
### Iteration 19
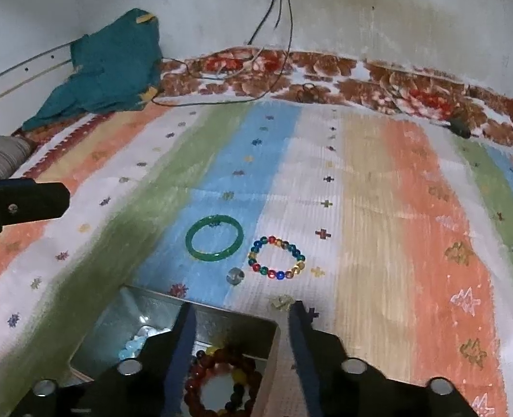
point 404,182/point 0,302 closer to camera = point 0,302
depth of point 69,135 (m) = 0.681
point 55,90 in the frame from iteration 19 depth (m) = 0.790

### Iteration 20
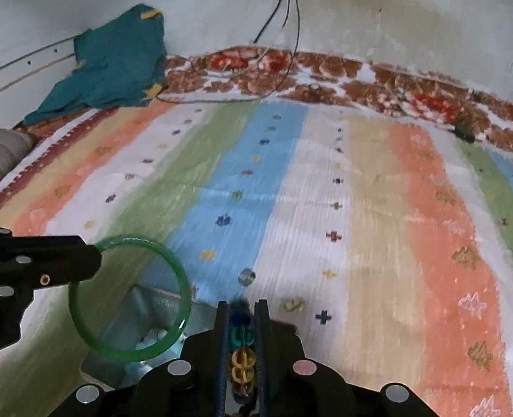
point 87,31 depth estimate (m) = 0.986
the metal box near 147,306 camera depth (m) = 0.237
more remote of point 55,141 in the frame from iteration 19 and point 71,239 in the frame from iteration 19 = point 55,141 in the frame from iteration 19

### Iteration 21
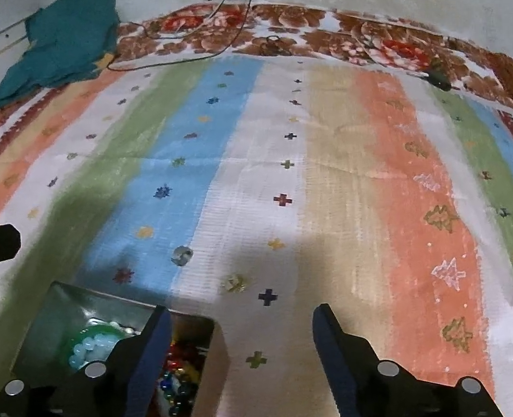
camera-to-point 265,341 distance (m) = 0.219

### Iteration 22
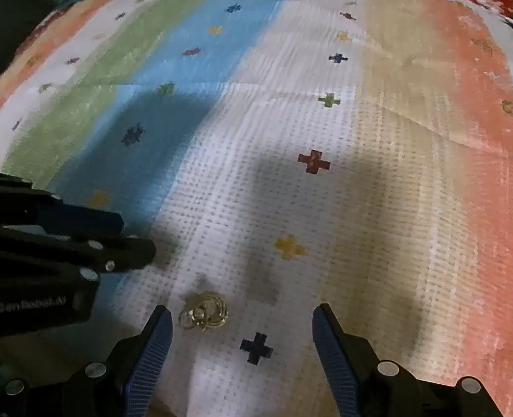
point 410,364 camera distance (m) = 0.123
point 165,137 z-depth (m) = 0.210
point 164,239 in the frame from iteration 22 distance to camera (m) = 0.170
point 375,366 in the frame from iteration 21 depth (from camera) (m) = 0.074
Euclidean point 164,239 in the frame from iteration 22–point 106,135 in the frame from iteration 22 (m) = 0.121
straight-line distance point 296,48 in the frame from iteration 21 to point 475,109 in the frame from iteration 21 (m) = 0.459
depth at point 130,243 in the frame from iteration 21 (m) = 0.292
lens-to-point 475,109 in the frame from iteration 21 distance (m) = 0.523
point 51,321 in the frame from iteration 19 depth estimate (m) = 0.253
